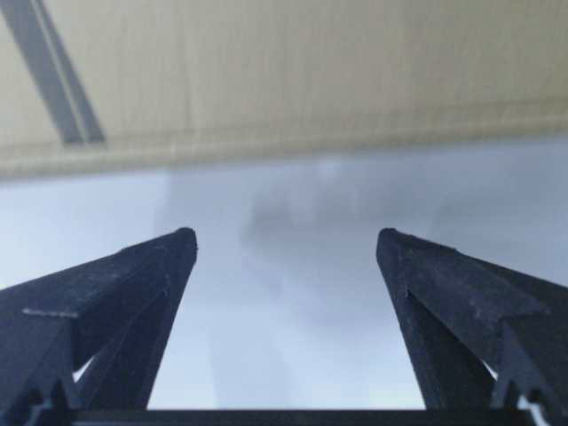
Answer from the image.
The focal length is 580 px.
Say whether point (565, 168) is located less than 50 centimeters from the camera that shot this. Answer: Yes
